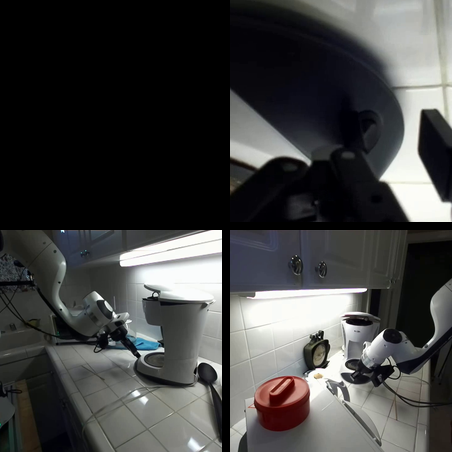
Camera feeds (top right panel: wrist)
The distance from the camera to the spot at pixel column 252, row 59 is 160 millimeters.
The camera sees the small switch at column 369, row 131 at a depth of 177 millimeters.
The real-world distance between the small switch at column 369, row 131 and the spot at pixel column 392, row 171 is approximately 116 millimeters.
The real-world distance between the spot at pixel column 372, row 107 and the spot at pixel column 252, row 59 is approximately 59 millimeters.
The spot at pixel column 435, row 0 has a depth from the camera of 153 millimeters.
